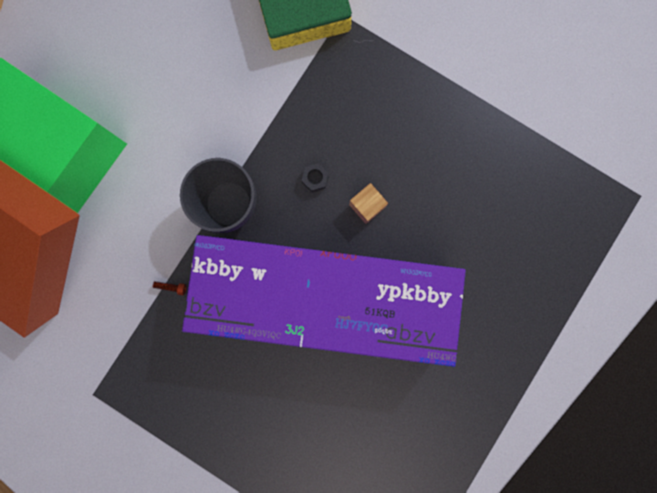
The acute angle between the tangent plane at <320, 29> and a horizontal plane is 89 deg.
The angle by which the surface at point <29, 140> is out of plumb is 90 deg.
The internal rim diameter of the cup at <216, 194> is 4.9 cm.
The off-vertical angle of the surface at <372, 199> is 90 deg.
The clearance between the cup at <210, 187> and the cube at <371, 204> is 7.1 cm.
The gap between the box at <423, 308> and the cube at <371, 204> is 3.0 cm.
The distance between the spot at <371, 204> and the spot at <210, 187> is 12.7 cm.
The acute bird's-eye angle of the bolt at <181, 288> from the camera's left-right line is 10 deg.
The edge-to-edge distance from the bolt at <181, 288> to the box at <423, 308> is 1.6 cm.
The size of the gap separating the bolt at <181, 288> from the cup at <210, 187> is 5.0 cm.
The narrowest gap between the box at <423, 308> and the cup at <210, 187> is 0.5 cm.
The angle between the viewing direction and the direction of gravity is 4 deg.
